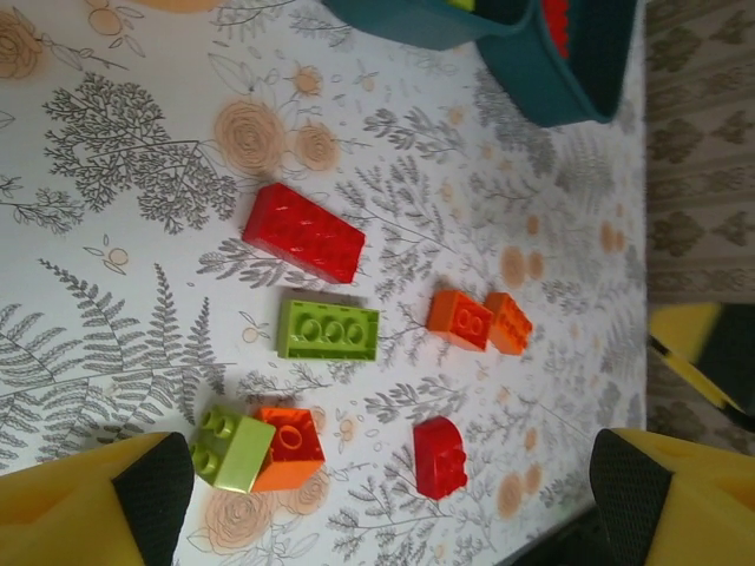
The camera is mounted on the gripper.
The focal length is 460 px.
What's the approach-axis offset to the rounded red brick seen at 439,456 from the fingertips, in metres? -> 0.162 m.
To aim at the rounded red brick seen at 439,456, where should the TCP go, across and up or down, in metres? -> 0.037 m right and 0.173 m down.
